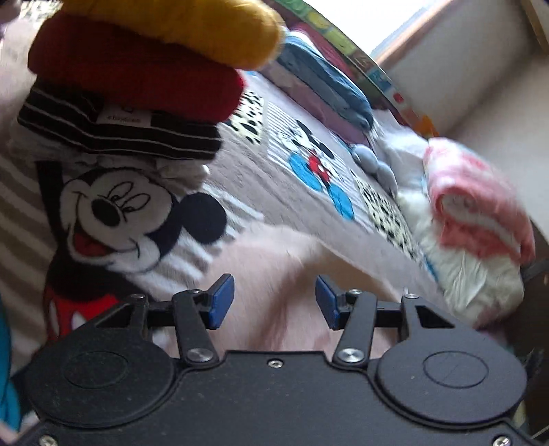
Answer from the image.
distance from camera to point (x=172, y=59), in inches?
5.8 in.
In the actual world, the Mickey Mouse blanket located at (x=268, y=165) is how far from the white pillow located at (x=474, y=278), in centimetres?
75.5 cm.
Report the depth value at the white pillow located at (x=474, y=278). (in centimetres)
64.2 cm.
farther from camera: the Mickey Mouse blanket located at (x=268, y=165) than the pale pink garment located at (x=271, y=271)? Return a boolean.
True
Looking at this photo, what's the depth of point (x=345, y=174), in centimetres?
68.6 cm.
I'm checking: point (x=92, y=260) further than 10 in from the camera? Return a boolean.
False
